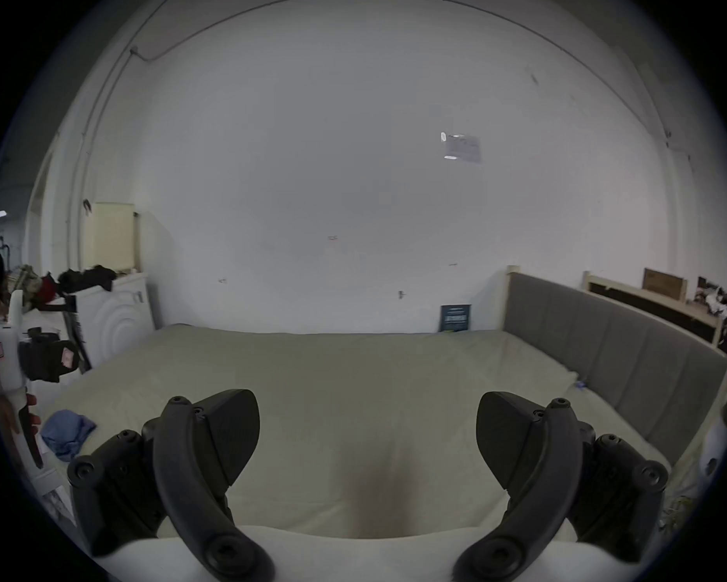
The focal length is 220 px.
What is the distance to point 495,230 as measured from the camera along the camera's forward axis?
102.9cm

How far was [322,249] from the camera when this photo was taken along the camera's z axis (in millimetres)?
1055

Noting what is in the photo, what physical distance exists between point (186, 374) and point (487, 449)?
2.993 ft

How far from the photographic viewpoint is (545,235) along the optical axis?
3.362 ft

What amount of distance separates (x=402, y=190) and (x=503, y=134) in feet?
2.499

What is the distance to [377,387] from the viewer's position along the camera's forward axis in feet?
2.103

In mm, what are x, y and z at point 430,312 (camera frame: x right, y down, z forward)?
(352, 113, 1118)

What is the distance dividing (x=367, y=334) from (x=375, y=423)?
619 millimetres

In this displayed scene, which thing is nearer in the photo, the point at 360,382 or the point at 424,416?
the point at 424,416

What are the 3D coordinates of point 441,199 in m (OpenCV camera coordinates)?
(0.387, -0.456, 1.006)

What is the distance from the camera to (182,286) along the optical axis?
1.091 m

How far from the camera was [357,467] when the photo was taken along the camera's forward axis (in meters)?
0.360

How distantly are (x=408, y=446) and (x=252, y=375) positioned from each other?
21.72 inches

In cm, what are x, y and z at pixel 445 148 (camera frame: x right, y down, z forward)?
(42.5, -74.3, 94.8)

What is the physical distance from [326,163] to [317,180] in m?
0.098

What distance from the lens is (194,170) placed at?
3.131 ft

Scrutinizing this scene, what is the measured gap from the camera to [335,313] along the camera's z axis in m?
1.113

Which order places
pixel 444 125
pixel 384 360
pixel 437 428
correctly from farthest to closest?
pixel 444 125, pixel 384 360, pixel 437 428

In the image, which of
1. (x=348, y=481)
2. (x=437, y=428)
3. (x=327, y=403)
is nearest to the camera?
(x=348, y=481)

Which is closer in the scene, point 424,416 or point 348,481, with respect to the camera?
point 348,481

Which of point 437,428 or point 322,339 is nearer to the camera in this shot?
point 437,428

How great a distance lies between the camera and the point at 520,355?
27.86 inches

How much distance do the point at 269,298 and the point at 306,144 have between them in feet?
2.709
